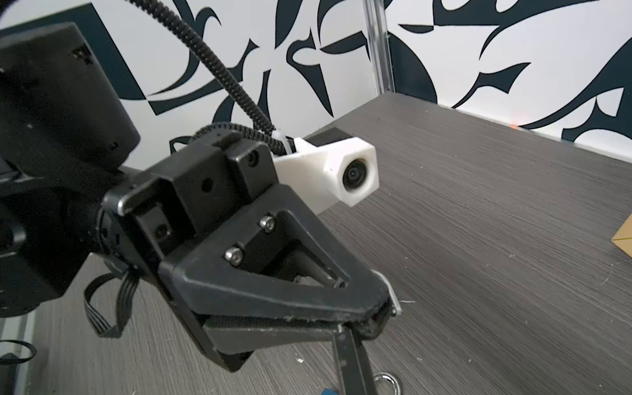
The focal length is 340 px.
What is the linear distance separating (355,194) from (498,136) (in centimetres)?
39.8

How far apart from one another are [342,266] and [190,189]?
6.9 cm

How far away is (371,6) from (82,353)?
742 mm

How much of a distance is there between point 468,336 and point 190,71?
0.596m

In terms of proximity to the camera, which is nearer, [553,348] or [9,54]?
[9,54]

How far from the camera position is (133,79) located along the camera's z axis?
24.12 inches

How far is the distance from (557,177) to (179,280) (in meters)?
0.449

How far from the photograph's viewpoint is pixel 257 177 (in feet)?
0.548

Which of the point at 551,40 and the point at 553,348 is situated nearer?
the point at 553,348

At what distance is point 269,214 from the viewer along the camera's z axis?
161 mm

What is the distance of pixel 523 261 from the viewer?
325 mm

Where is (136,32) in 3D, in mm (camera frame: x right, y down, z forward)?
(-273, -238, 592)

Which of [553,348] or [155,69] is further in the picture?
[155,69]

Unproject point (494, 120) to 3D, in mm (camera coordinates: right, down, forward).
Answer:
(327, -131, 599)

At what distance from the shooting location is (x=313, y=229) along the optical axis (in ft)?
0.508

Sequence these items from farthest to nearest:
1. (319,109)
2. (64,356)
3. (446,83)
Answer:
(319,109) > (446,83) > (64,356)

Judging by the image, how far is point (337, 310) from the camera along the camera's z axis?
0.407 ft

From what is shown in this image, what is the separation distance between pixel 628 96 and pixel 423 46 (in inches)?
14.62

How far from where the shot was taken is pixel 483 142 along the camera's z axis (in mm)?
507

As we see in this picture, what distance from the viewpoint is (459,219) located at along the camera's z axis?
1.311ft

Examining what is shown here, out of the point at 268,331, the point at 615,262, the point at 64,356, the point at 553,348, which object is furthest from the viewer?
the point at 64,356

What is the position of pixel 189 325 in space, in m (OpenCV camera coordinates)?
(-0.056, 0.055, 0.160)

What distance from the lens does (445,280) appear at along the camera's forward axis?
0.339 meters
